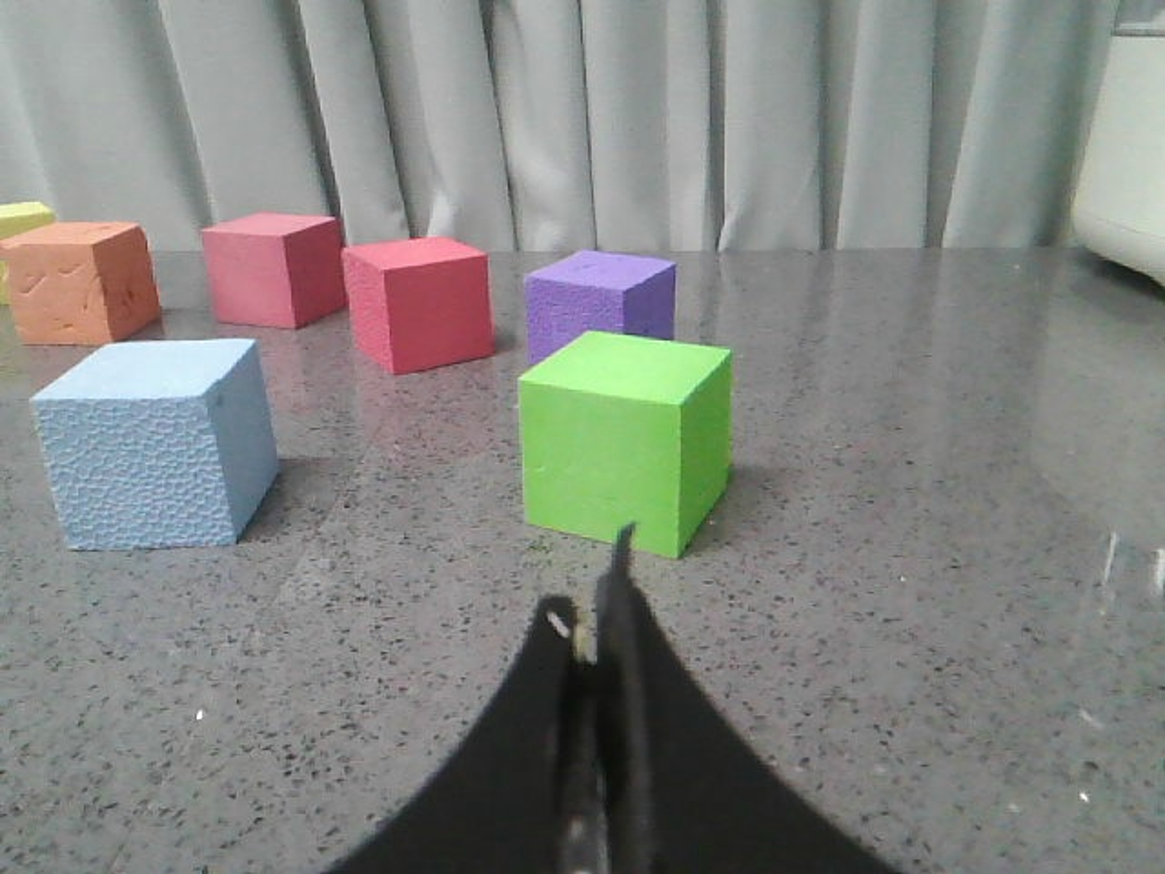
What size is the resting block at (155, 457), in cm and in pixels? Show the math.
Actual size ≈ 8.1 cm
Edges: (148, 343), (161, 547)
Size in the image = √((161 - 148)² + (547 - 343)²) = 204 px
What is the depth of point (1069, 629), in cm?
27.6
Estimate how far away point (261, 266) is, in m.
0.557
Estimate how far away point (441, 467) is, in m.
0.387
